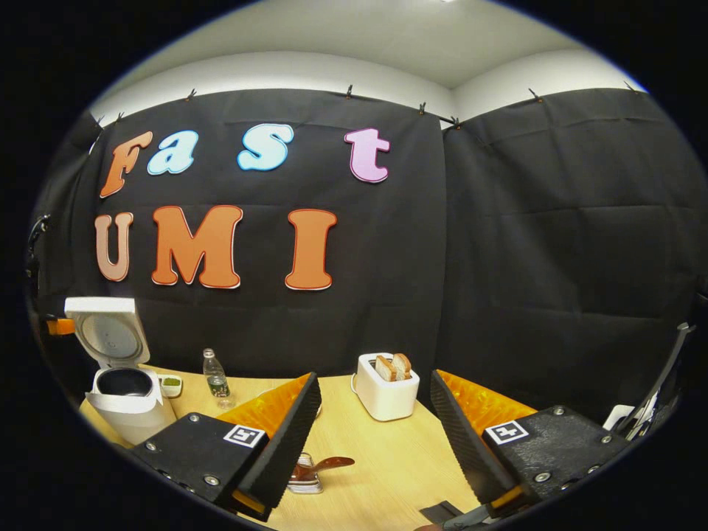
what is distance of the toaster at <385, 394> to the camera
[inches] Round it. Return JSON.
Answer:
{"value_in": 19}
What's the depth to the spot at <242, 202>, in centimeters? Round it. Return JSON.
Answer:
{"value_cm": 71}
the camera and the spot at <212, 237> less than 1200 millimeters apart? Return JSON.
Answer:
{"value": true}
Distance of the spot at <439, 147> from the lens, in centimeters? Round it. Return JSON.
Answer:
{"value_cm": 91}
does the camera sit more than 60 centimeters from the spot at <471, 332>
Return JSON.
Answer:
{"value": true}
